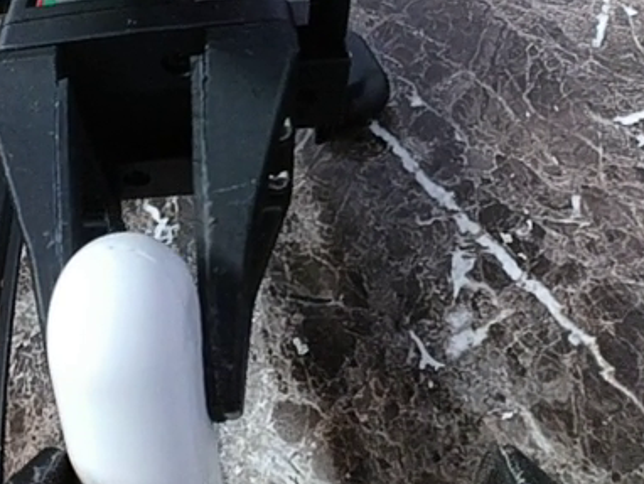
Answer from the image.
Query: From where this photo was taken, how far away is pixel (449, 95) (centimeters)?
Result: Pixel (449, 95) sits 26.9cm from the camera.
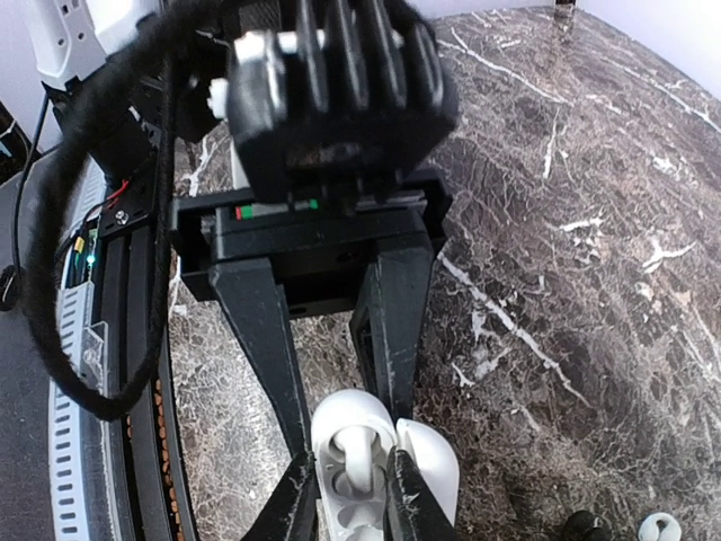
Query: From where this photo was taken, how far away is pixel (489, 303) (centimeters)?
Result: Pixel (489, 303) sits 23.5cm from the camera.
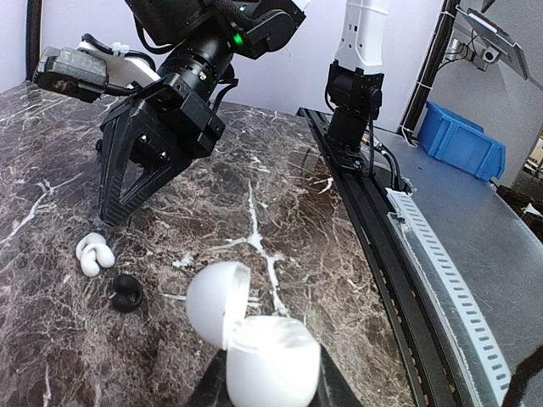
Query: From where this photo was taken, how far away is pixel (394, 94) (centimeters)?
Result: Pixel (394, 94) sits 65.8cm from the camera.
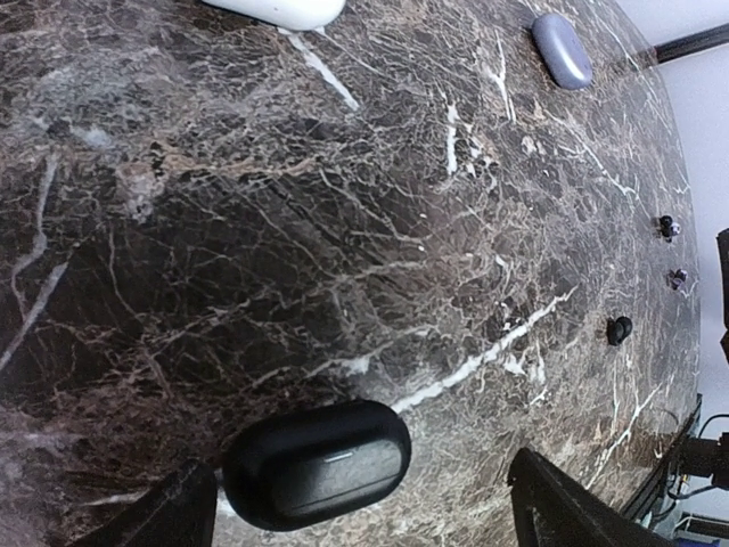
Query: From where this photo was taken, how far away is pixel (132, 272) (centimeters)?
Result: Pixel (132, 272) sits 10.5cm from the camera.
